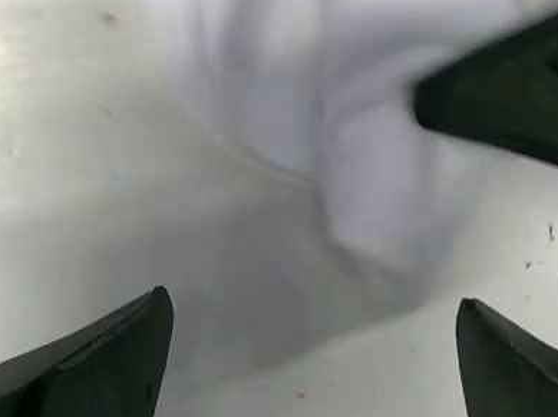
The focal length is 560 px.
(1) Tell me the distance between the camera and the point at 528,199. Use metres.
Solution: 0.206
(2) Please report the distance between the lens and the point at 359,227. Use metres.
Solution: 0.182
(3) how far away is the point at 65,88 from the camera in this shot
Use metres.
Solution: 0.147
(4) Tell me the distance between the point at 5,69 and the point at 65,88. Use metres.
Solution: 0.013
(5) Need depth of the point at 316,135 from the camera. Use metres.
Solution: 0.172
(6) Find the distance between the point at 343,138 and the camera. Use metres.
Solution: 0.174
(7) what depth is the point at 5,69 at
Use metres.
Solution: 0.143
